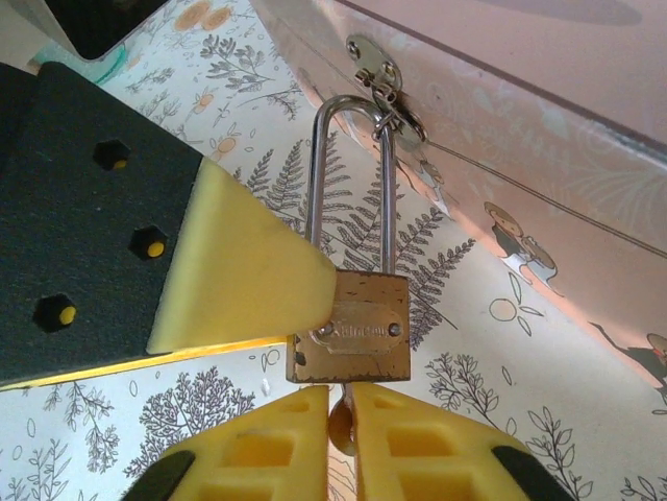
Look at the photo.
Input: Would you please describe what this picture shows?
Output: Yellow gripper fingers are around a brass-coloured padlock whose long metal shackle is hooked to the latch of a pink case, above a white surface with a botanical pattern.
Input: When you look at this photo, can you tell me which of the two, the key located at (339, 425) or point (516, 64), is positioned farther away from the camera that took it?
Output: key located at (339, 425)
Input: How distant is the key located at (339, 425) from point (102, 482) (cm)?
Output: 13.4
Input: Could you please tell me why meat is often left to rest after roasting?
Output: Resting helps the meat keep more of its juices when it is sliced.
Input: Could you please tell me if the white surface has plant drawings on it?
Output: Yes, the white surface is decorated with drawings of leaves and plants.
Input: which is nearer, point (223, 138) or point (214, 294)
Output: point (214, 294)
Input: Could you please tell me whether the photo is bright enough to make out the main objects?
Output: Yes, the lighting is bright enough to see the main objects clearly.
